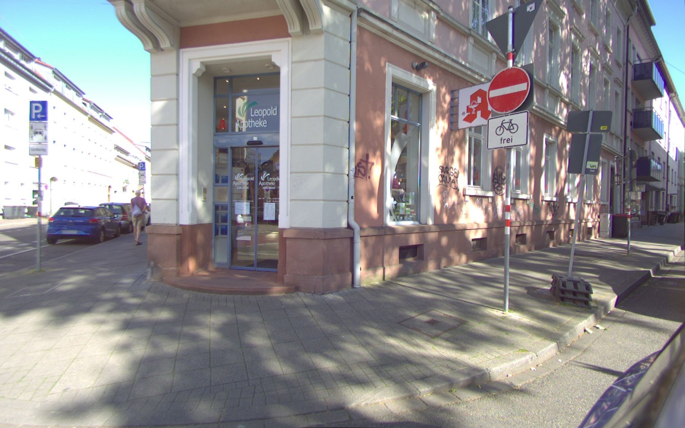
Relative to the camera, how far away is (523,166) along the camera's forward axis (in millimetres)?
10688

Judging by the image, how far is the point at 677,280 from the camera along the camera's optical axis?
7847 mm

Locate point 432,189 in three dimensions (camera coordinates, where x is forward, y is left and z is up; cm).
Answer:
(720, -192, 40)

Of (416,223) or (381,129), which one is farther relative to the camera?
(416,223)

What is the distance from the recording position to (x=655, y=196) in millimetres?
28113

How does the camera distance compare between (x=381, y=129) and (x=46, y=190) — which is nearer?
(x=381, y=129)

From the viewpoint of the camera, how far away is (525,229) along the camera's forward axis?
1024 centimetres

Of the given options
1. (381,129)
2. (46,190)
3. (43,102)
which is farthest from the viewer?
(46,190)

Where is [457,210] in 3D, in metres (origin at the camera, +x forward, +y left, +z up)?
(7.86, -2.64, -0.01)

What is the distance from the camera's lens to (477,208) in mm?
8473

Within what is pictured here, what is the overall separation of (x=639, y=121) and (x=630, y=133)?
77.6 inches

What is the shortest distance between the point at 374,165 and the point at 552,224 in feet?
28.8

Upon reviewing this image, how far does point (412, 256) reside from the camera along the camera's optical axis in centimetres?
693

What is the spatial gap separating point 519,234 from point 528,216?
624 millimetres

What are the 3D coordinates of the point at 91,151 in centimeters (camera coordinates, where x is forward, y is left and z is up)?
(4689, 3258, 751)

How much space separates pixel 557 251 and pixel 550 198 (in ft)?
6.74

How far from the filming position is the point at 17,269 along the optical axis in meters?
8.44

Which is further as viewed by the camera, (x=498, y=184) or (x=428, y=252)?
(x=498, y=184)

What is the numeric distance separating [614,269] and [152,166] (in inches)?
386

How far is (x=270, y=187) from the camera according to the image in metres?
6.32

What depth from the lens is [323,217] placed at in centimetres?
525

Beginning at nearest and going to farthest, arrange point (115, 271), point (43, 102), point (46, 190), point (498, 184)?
point (115, 271), point (43, 102), point (498, 184), point (46, 190)

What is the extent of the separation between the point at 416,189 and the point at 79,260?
818 centimetres
